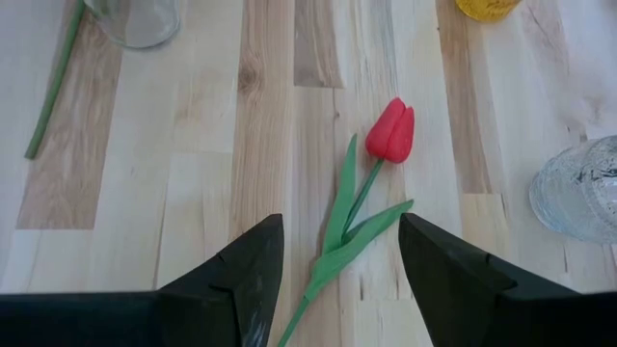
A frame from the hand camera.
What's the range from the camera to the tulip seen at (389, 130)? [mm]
It's roughly 216 millimeters from the lens.
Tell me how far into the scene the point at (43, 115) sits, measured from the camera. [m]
Approximately 0.219 meters.
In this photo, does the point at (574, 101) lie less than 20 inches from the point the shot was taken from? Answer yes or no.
yes
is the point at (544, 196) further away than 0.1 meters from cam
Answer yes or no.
yes
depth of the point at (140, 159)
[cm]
22.0 centimeters, roughly.
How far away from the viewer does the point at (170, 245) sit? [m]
Maybe 0.209 meters.
